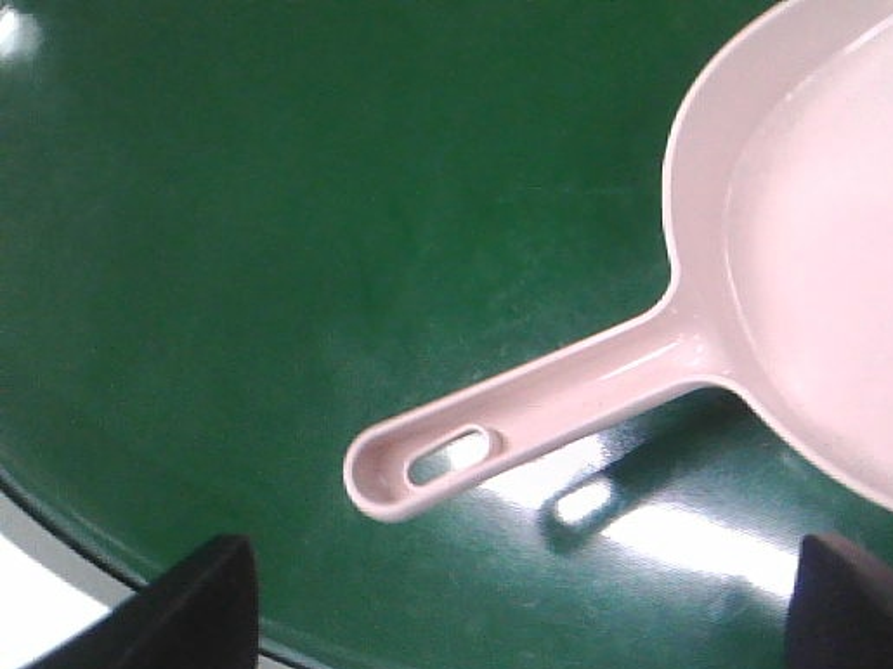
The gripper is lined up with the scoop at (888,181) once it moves 141 millimetres to the right and 21 millimetres up.
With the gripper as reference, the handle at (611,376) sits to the right.
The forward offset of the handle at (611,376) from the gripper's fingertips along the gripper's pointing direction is 154 millimetres.
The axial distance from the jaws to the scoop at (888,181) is 229 millimetres.
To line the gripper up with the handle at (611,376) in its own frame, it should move 29 millimetres to the right and 29 millimetres down.
